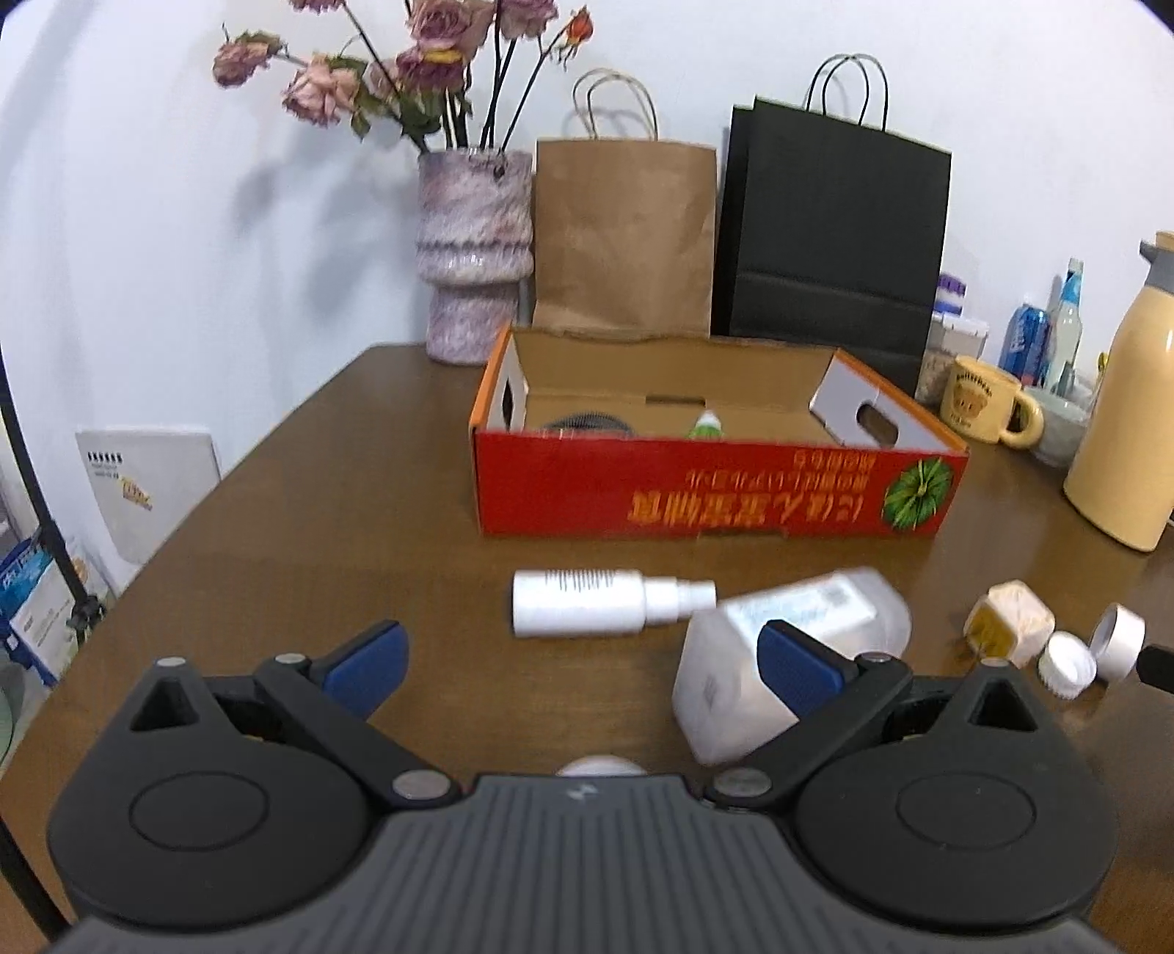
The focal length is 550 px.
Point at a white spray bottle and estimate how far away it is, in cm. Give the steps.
Pixel: (587, 602)
Edges: (614, 570), (614, 635)
Apparent size = 635 - 570 = 65 px
Physical size ≈ 3.1 cm
Distance from the camera = focal length * physical size / apparent size = 550 * 3.1 / 65 = 26.2 cm
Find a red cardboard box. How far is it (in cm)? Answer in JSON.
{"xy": [719, 499], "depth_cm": 31.4}
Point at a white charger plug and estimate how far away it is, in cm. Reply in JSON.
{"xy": [1009, 627], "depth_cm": 21.9}
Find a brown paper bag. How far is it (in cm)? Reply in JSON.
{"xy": [624, 235], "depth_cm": 56.1}
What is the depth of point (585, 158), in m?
0.54
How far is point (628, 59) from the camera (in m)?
0.50
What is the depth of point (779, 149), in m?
0.47
